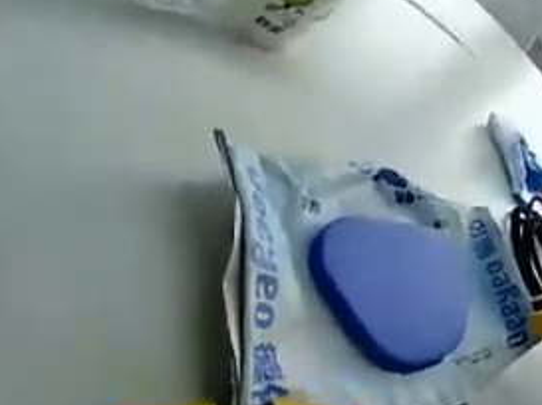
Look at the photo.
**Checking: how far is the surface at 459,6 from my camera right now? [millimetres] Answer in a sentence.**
The estimated depth of the surface at 459,6 from the camera is 780 mm.

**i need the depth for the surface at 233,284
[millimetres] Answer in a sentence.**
In this image, the depth of the surface at 233,284 is roughly 141 mm.

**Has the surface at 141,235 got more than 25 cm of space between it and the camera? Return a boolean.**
False

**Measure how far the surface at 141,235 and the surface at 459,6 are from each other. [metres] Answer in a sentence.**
The actual distance between the surface at 141,235 and the surface at 459,6 is close to 0.904 m.

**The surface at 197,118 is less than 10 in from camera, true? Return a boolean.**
True

